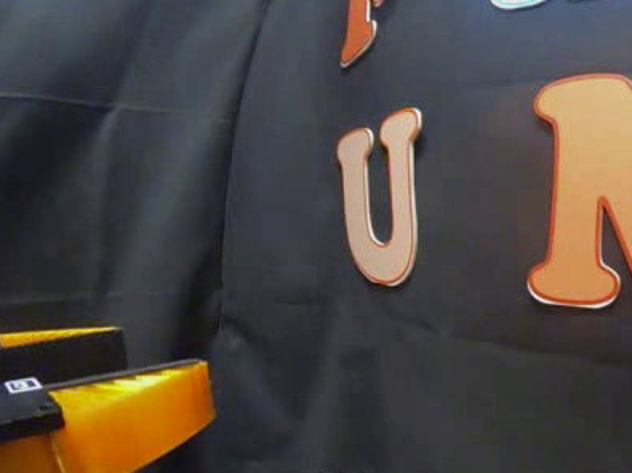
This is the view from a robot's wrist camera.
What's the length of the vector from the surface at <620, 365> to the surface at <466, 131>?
20.5 cm
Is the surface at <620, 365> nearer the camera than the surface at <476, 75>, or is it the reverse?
The surface at <620, 365>
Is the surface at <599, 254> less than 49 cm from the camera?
Yes
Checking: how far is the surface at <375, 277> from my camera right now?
41.5 cm
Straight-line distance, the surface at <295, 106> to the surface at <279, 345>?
29.7 cm
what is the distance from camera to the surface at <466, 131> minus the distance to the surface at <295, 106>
-23.3 cm
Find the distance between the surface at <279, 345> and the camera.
58.2 cm
